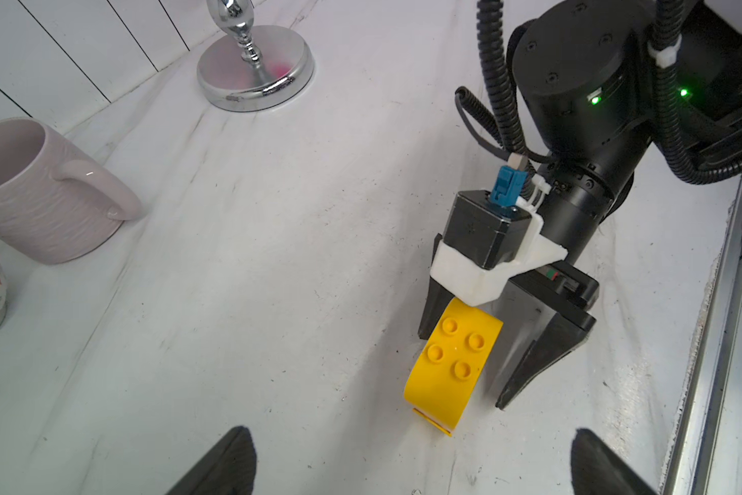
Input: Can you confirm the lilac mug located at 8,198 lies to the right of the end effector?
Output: No.
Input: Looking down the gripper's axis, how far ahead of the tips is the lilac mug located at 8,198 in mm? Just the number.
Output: 197
